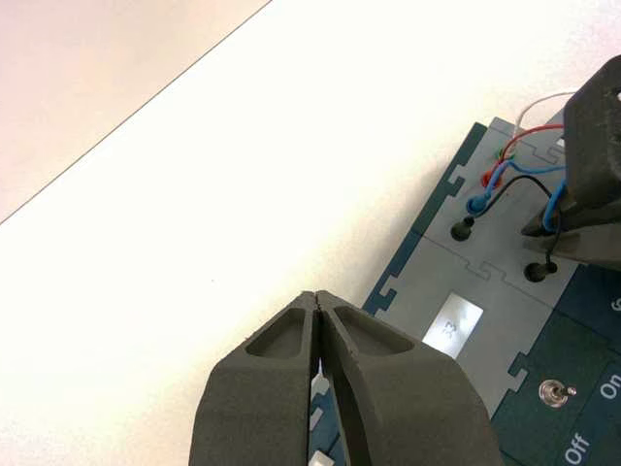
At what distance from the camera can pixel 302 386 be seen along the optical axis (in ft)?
0.25

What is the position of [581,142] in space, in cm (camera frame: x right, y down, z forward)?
(9.6, -3.2, 15.4)

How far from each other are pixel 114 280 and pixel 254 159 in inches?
7.90

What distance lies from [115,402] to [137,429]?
3.5 cm

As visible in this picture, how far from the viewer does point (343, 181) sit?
43.4 centimetres

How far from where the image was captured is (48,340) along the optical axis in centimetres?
43.9

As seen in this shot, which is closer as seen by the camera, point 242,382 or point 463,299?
point 242,382

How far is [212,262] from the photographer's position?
43.3 centimetres

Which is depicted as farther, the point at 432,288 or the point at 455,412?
the point at 432,288

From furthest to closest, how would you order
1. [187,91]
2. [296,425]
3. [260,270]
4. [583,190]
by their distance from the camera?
[187,91], [260,270], [583,190], [296,425]

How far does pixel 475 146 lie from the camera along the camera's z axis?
0.33 meters

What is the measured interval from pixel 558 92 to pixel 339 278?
283mm

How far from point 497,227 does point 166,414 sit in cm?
34.3

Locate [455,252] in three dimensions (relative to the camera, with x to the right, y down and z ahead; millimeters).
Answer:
(106, 15, 315)

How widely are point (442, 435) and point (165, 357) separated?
39.5 centimetres

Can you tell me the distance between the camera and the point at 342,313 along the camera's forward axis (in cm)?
11.6

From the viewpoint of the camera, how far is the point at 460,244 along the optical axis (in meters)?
0.32

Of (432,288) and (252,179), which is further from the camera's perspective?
(252,179)

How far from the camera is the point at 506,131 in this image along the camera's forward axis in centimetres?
33.1

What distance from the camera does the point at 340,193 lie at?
1.415 feet

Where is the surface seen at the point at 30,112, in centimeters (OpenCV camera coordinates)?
(-28.7, -12.4, 41.4)

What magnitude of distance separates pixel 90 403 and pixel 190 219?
0.21 metres

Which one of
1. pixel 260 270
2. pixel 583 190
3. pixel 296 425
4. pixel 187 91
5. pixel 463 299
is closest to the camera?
pixel 296 425
